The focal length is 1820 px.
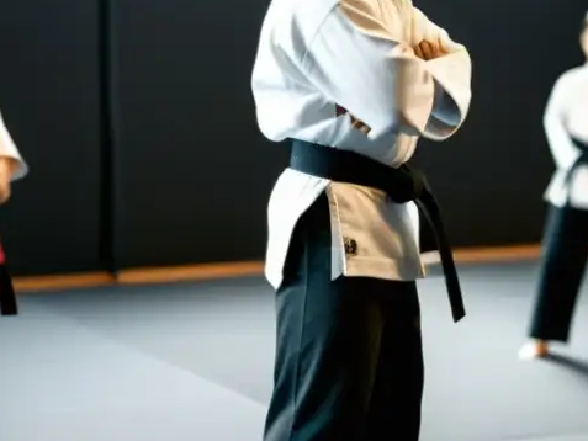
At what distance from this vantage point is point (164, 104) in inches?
315

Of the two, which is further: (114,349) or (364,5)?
(114,349)

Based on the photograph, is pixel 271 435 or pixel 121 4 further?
pixel 121 4

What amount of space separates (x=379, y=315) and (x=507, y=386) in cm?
247

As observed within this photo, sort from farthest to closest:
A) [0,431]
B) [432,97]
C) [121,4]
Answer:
[121,4], [0,431], [432,97]

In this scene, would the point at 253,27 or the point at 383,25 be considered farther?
the point at 253,27

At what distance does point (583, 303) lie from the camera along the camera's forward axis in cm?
720

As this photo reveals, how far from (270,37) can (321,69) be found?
142 mm

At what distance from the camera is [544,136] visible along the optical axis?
869 cm

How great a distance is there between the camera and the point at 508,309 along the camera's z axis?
7070 millimetres

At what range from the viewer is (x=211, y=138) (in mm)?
8076

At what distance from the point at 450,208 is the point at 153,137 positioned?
58.5 inches

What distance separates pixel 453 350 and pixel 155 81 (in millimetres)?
2362

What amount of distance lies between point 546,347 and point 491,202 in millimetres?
2583

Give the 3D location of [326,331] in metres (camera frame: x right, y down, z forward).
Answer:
(0.06, 0.19, 3.13)

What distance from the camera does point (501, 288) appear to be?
762 centimetres

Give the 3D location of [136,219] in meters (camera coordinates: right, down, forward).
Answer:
(-0.68, 0.00, 7.96)

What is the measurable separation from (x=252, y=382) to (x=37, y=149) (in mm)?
2449

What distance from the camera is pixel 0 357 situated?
6.05 meters

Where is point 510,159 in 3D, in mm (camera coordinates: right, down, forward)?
(1037, -292, 8667)

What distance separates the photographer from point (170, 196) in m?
8.02

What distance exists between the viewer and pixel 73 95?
7.85 m

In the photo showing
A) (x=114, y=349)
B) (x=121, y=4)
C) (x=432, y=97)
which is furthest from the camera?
(x=121, y=4)
